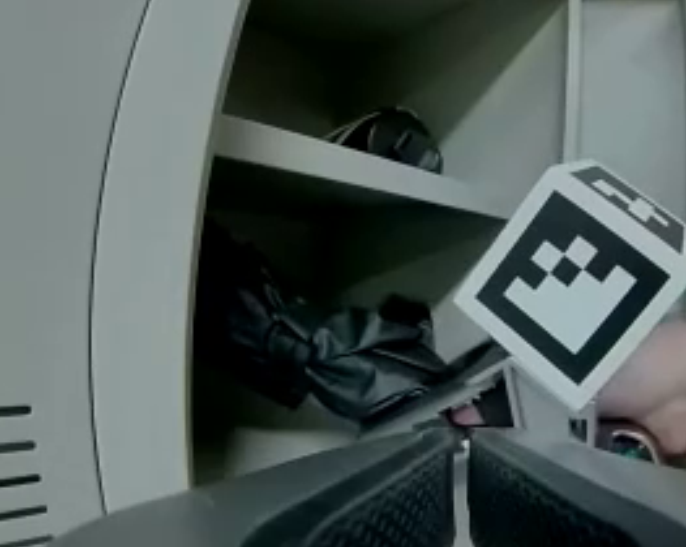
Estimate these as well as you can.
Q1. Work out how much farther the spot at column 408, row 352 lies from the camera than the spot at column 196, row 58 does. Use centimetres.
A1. My estimate is 10.4 cm.

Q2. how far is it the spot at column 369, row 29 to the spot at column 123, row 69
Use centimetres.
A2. It comes to 44.2 cm.

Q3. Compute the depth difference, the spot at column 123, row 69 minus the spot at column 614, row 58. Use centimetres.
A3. Depth difference is -12.6 cm.

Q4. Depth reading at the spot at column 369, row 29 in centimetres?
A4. Maybe 45.9 cm.

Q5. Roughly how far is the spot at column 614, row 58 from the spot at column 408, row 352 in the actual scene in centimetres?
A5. It comes to 28.0 cm.

